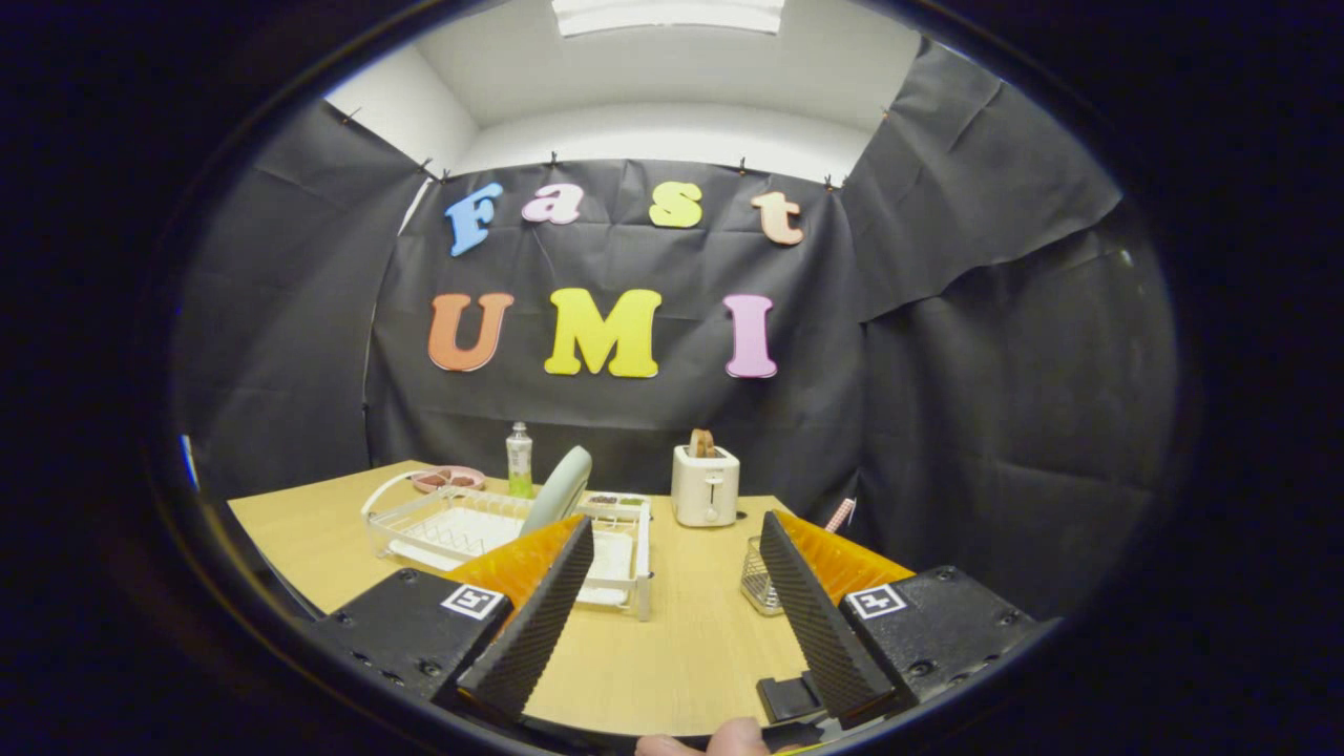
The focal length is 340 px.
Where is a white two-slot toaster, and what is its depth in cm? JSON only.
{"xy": [705, 484], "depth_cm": 64.8}
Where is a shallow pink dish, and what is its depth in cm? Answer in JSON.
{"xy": [448, 479], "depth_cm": 70.2}
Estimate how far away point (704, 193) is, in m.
1.08
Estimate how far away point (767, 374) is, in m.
1.04
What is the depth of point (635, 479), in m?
0.96
